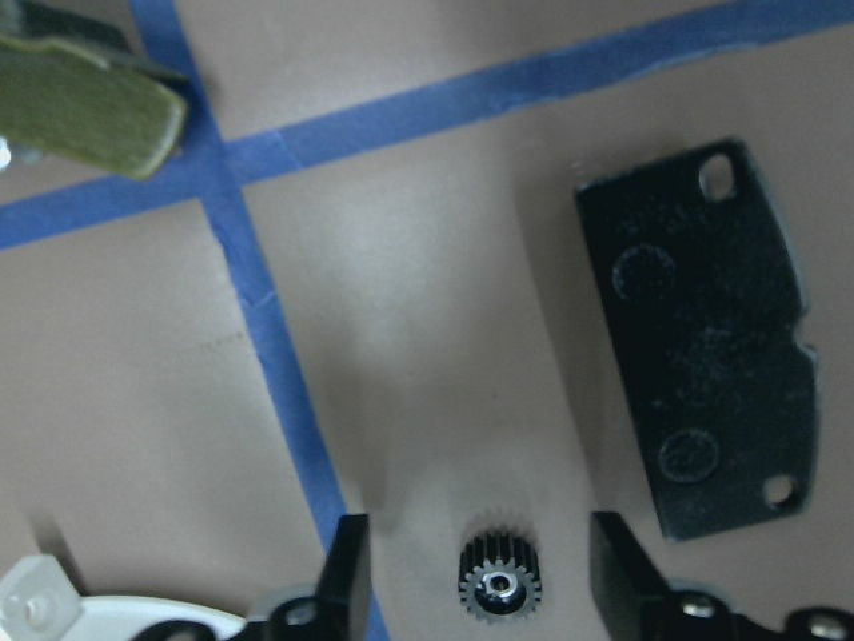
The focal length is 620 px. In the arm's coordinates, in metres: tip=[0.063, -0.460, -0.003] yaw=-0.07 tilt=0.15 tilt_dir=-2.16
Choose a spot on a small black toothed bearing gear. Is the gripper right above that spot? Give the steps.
Small black toothed bearing gear: at (499, 566)
Where the gripper would land: (478, 541)
Gap right in the picture ≈ 0.005 m
Gap up in the picture ≈ -0.005 m
Picture right, in the arm's axes = (cos(yaw), sin(yaw)) = (cos(-0.07), sin(-0.07)) = (0.998, -0.070)
Picture up, in the arm's axes = (-sin(yaw), cos(yaw)) = (0.070, 0.998)
Move = gap right × picture right + gap up × picture up = 0.005 × (0.998, -0.070) + (-0.005) × (0.070, 0.998) = (0.005, -0.005) m
Goal = tip + move = (0.063, -0.460) + (0.005, -0.005) = (0.068, -0.465) m
Length of the move = √(0.005² + (-0.005)²) = 0.007 m
Lined up (within 0.02 m)? 0.007 < 0.02, so yes
